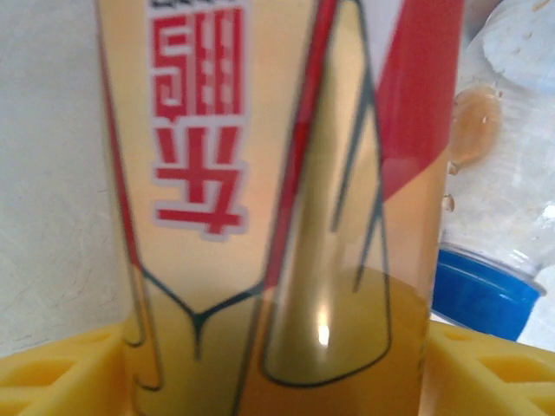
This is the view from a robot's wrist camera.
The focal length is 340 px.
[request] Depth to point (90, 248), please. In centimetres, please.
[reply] roughly 9.9 centimetres
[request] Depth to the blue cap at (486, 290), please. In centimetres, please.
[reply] roughly 8.5 centimetres
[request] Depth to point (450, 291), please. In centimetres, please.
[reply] roughly 8.9 centimetres
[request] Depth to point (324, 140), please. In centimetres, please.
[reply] roughly 5.0 centimetres
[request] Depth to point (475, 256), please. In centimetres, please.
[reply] roughly 8.8 centimetres
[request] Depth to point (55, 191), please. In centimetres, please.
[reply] roughly 9.5 centimetres
